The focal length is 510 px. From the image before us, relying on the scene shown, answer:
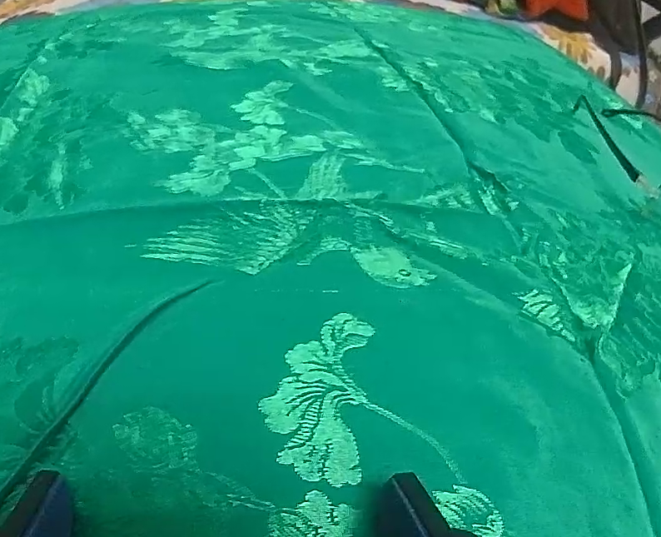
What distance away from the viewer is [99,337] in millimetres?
141

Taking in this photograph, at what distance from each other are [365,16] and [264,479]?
1.409ft

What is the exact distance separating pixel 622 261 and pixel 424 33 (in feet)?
0.946

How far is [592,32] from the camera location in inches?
36.06

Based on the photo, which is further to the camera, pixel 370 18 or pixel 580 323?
pixel 370 18

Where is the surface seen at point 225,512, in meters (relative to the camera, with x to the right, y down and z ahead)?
(-0.024, 0.058, 0.110)

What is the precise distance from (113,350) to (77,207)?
7.7 centimetres

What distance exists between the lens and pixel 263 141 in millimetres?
236

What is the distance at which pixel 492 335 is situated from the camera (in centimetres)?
16.4

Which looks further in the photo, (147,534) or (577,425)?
(577,425)

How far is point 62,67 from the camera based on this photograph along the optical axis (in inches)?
11.70

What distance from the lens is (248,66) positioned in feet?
1.007

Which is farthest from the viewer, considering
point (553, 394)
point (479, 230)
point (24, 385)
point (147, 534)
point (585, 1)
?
point (585, 1)

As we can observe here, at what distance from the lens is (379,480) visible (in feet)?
0.402

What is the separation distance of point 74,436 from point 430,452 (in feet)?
0.313

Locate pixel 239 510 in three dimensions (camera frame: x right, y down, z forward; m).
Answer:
(-0.020, 0.057, 0.111)

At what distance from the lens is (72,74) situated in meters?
0.288

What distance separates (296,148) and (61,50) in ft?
0.758

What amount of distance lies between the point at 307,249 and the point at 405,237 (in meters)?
0.039

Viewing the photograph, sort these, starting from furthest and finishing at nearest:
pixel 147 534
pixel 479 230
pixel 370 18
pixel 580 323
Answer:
pixel 370 18 > pixel 479 230 > pixel 580 323 > pixel 147 534

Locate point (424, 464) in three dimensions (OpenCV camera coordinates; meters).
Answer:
(0.026, 0.050, 0.127)

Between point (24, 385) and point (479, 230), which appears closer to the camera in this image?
point (24, 385)

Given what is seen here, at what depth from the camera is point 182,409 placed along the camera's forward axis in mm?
129
